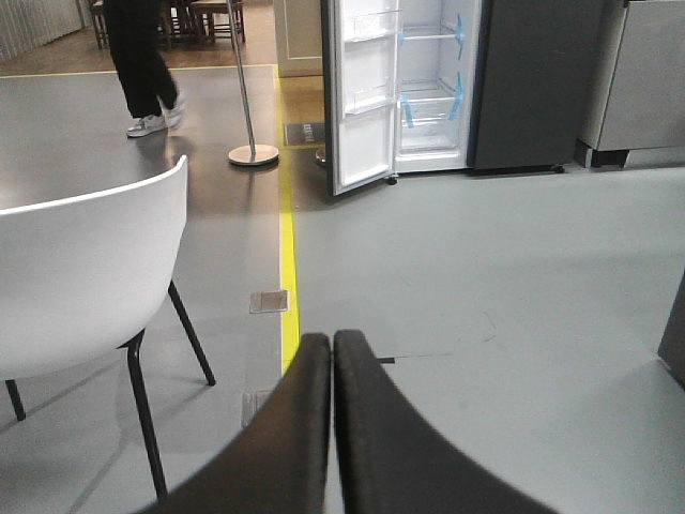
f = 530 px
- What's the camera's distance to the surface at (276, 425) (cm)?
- I'd say 7.9 cm.
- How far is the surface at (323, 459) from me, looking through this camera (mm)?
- 72 mm or so.
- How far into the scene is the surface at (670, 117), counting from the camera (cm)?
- Around 245.4 cm.
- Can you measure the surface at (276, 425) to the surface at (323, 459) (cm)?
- ~1.0 cm
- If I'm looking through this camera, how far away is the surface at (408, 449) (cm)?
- I'd estimate 7.2 cm.
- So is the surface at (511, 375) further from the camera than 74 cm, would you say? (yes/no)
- Yes.
